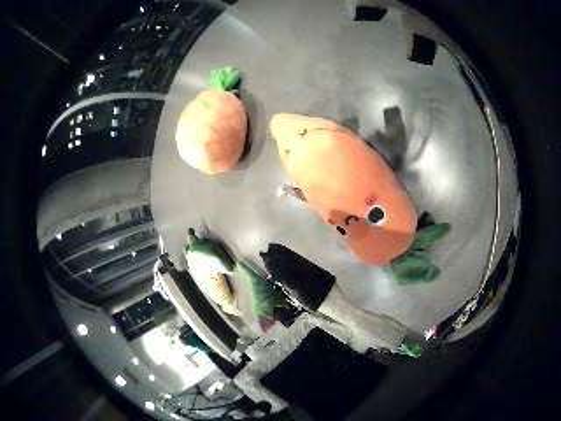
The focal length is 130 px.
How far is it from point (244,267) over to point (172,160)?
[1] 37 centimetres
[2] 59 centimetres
[1] 37 centimetres
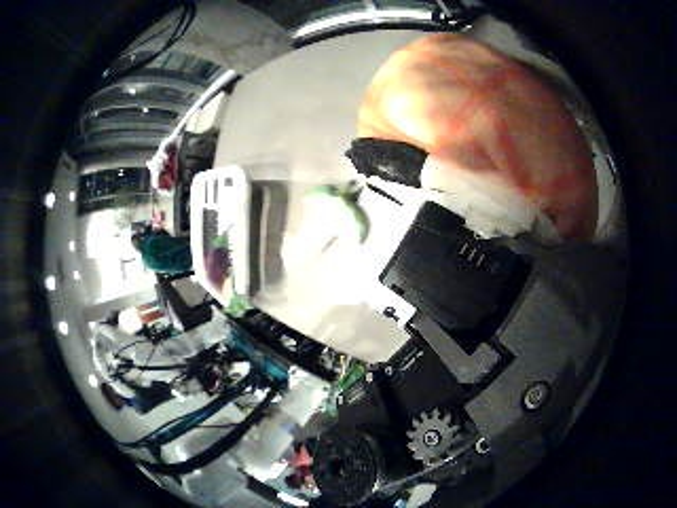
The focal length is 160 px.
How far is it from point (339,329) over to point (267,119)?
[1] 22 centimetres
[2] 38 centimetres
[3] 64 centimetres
[3] 64 centimetres
